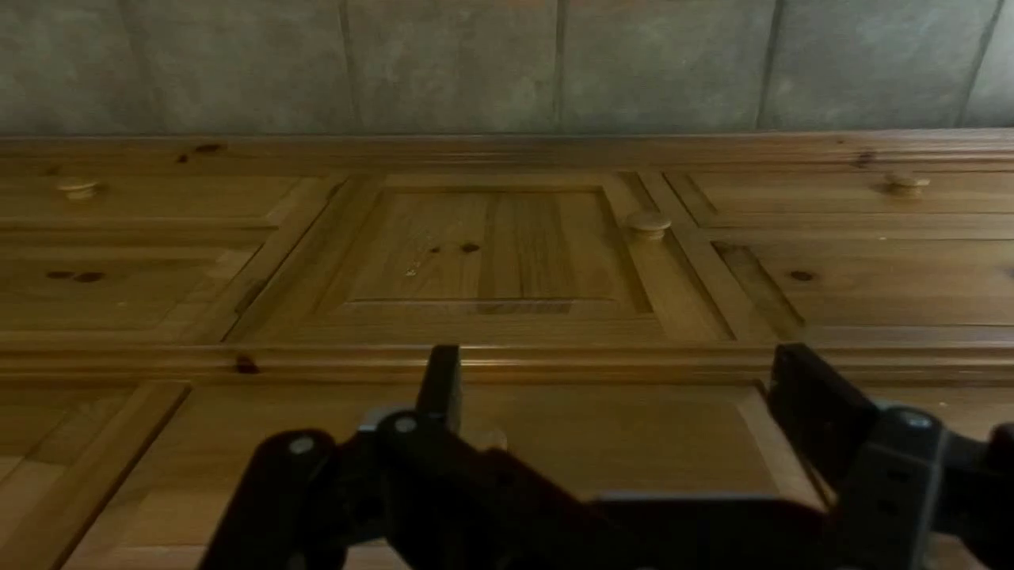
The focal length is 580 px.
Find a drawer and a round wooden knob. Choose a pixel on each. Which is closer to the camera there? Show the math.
Drawer: at (614, 438), depth ~ 34.2 cm
Round wooden knob: at (649, 224), depth ~ 59.5 cm
Depths: 34.2 < 59.5
Closer: drawer
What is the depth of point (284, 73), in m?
0.861
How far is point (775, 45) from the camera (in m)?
0.845
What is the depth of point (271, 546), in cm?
8.3
